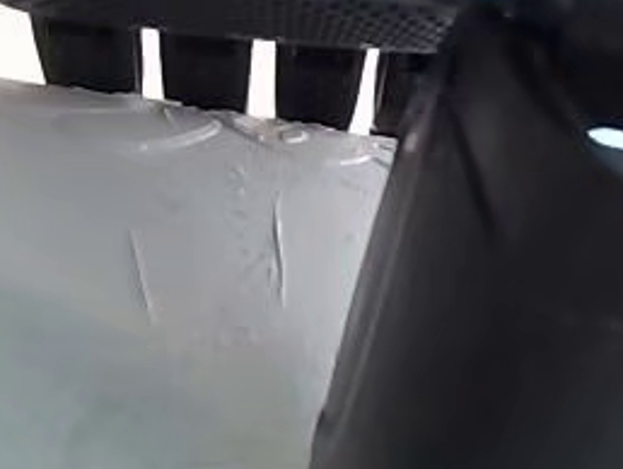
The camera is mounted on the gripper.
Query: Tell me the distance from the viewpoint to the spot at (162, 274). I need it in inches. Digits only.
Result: 3.6
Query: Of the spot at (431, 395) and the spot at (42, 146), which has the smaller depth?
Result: spot at (431, 395)
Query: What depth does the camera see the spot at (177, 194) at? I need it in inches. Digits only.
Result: 3.7
